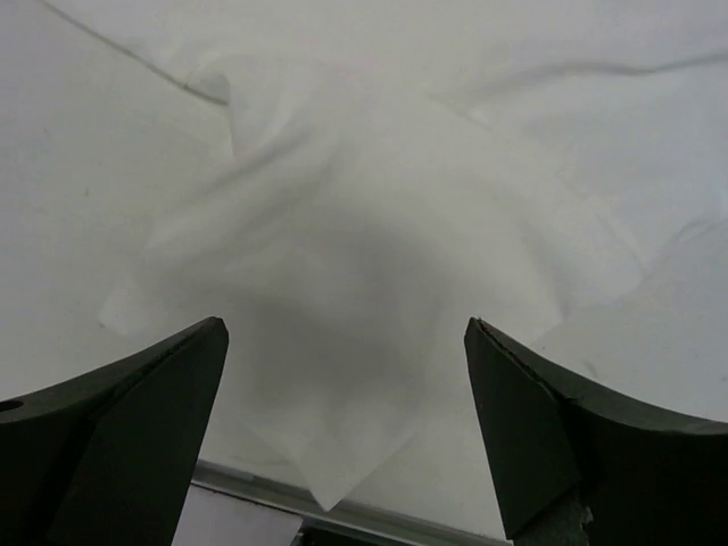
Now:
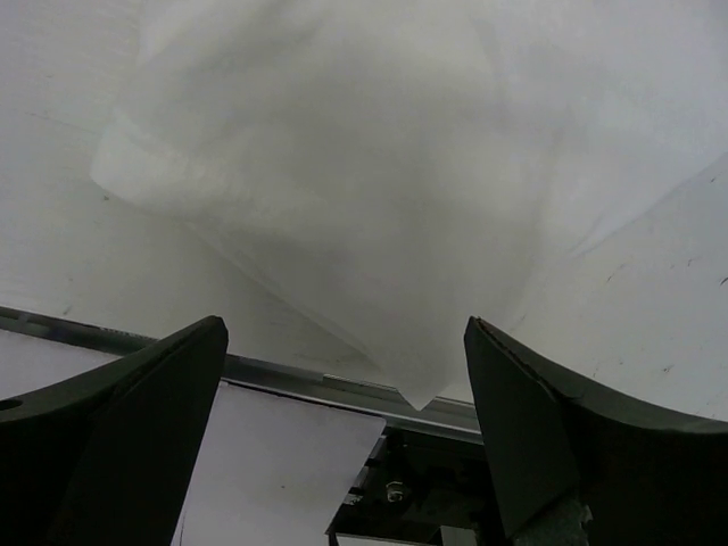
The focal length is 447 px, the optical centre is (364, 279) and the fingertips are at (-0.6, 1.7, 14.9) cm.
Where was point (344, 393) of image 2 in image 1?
[268, 492]
